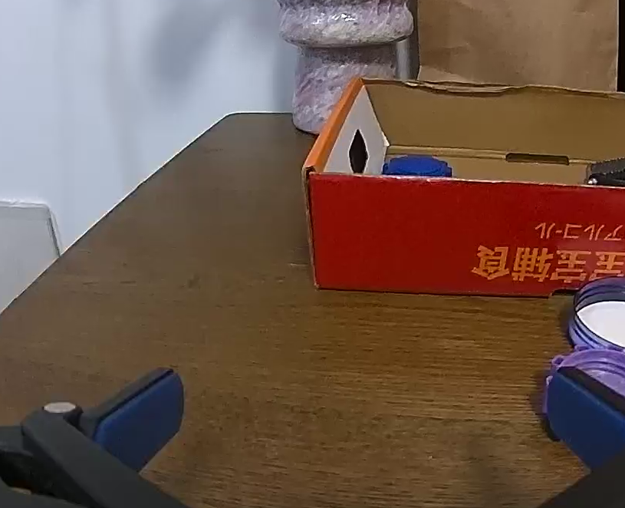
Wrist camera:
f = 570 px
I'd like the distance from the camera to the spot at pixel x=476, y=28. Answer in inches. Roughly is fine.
~20 inches
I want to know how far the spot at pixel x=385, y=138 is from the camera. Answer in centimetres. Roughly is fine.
~49 centimetres
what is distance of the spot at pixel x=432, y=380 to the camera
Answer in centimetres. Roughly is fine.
~25 centimetres
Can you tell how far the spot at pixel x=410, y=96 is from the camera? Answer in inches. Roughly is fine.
~19 inches
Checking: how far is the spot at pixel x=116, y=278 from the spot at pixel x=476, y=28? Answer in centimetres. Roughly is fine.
~40 centimetres
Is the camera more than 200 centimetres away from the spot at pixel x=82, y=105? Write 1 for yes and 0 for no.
0
